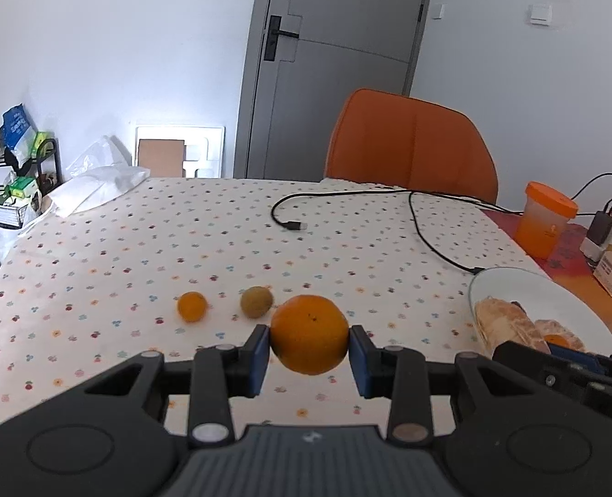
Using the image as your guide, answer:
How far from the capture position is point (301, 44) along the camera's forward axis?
57.64 inches

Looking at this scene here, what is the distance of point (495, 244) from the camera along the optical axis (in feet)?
1.610

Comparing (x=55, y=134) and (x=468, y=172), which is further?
(x=55, y=134)

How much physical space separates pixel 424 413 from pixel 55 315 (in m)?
0.300

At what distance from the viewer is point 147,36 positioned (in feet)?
4.206

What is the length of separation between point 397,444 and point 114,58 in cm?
184.1

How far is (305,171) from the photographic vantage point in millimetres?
1837

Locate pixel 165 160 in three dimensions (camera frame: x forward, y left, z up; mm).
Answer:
(1587, 709, 447)

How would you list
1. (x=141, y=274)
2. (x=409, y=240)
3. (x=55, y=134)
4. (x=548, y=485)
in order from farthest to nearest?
(x=55, y=134), (x=409, y=240), (x=141, y=274), (x=548, y=485)

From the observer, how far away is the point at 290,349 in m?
0.131

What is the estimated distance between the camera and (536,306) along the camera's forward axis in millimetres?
332

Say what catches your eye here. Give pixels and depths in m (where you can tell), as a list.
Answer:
- black cable (415, 221)
- orange-lidded cup (545, 226): 0.462 m
- orange chair (412, 148): 0.814 m
- brown kiwi-like fruit (257, 301): 0.277 m

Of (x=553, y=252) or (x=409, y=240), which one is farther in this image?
(x=553, y=252)

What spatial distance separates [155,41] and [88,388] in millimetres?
1746

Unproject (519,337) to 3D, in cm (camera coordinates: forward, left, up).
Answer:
(16.0, -11.9, -4.9)

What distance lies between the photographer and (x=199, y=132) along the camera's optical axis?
1.588 m

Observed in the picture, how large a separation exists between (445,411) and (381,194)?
1.387 feet

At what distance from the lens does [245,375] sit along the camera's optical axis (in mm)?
95
